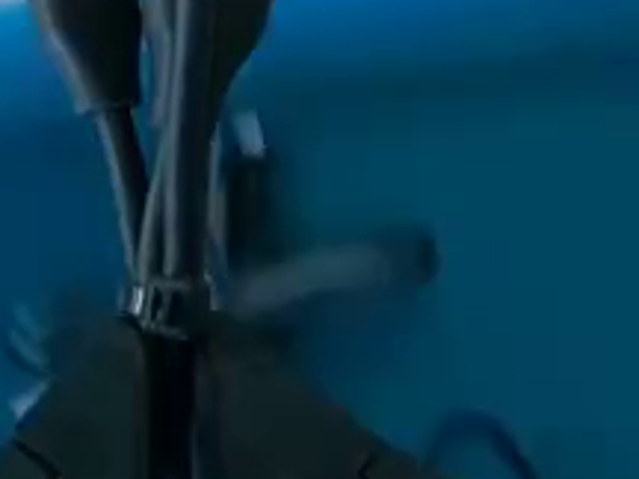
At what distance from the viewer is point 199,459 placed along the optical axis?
0.090 meters

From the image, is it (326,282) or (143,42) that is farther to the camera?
(326,282)

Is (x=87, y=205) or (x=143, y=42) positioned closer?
(x=143, y=42)

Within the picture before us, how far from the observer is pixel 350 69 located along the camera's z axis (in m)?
0.282

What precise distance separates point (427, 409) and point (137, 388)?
7.46 inches

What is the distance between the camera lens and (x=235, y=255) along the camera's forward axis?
26.8 cm

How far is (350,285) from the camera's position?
0.867 ft

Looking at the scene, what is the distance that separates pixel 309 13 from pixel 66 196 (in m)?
0.095

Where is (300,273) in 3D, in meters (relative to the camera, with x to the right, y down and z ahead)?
(-0.006, 0.009, 0.258)

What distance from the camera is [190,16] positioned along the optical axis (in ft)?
0.321

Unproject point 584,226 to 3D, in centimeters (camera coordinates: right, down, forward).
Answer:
(6.5, -0.4, 26.8)

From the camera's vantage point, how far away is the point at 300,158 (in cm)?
28.0

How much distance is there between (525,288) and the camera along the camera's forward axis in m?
0.267

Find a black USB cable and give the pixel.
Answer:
[158,57]

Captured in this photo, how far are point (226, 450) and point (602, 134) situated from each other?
21.0cm

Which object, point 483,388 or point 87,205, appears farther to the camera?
point 87,205

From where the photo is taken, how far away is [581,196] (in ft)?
0.882
